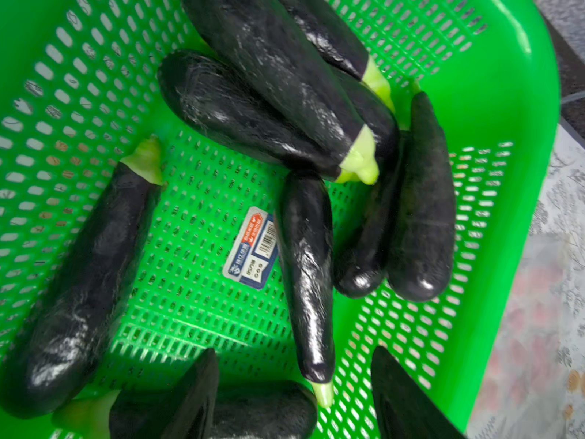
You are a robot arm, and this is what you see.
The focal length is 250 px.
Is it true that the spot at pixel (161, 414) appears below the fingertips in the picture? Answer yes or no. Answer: Yes.
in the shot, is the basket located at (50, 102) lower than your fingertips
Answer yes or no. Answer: No.
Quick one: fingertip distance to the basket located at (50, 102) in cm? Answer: 14.0
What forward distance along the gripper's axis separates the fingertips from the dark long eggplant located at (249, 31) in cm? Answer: 8.8
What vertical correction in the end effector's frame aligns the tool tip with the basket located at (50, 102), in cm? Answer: up by 8.2
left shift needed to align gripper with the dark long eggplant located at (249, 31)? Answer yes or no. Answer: Yes.
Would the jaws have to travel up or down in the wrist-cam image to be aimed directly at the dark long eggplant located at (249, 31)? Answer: up
